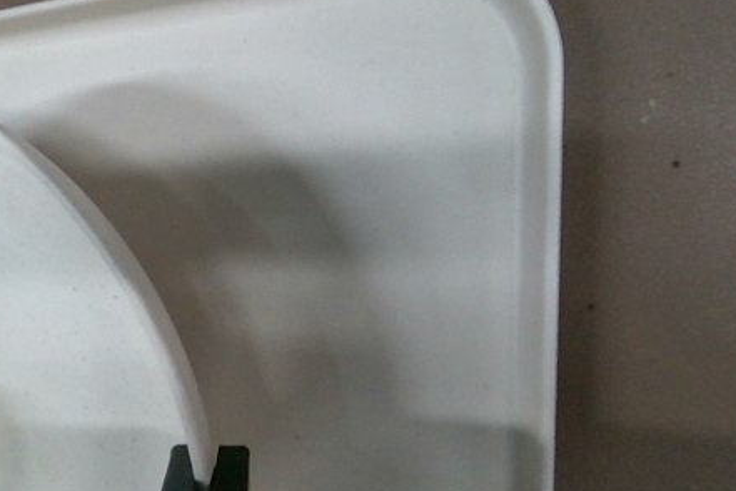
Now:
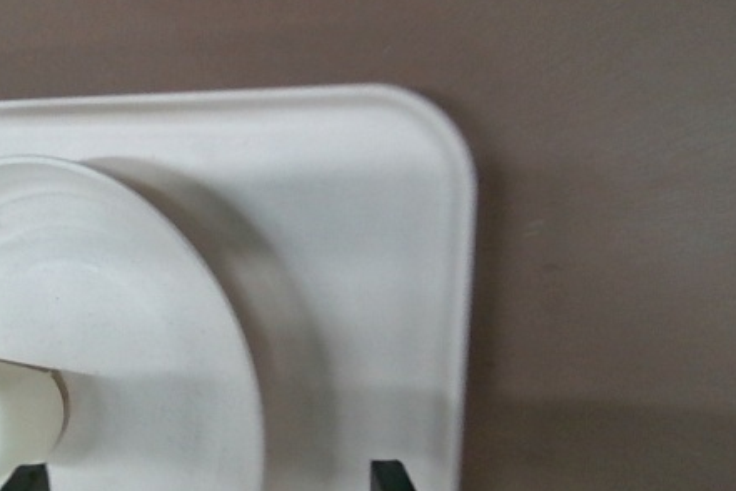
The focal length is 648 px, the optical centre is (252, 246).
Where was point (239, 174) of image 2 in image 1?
[238, 85]
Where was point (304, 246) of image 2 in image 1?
[326, 169]
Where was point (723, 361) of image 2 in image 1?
out of view
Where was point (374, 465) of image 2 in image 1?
on the gripper
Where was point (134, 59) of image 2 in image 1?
out of view
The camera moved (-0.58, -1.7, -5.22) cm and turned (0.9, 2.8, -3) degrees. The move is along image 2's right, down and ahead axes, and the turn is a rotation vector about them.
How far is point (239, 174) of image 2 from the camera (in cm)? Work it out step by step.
Same point in image 1: (238, 85)
Lens distortion: small
Without the rotation = (238, 85) rotated by (-0.9, -2.8, 3) degrees = (215, 94)
Shift in y = 94 − 174 = -80 px
Pixels from centre = 94 − 246 = -152 px
Depth = (focal length × move down − pixels from centre × move ahead) ÷ shift = (648 × (-1.7) − (-152) × (-5.22)) ÷ (-80) = (-1101.6 − 793.44) ÷ (-80) = -1895.04 ÷ (-80) = 23.7 cm
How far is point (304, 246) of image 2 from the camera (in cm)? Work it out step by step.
Same point in image 1: (326, 169)
Lens distortion: small
Without the rotation = (326, 169) rotated by (-0.9, -2.8, 3) degrees = (298, 183)
Shift in y = 183 − 246 = -63 px
Pixels from centre = 183 − 246 = -63 px
Depth = (focal length × move down − pixels from centre × move ahead) ÷ shift = (648 × (-1.7) − (-63) × (-5.22)) ÷ (-63) = (-1101.6 − 328.86) ÷ (-63) = -1430.46 ÷ (-63) = 22.7 cm
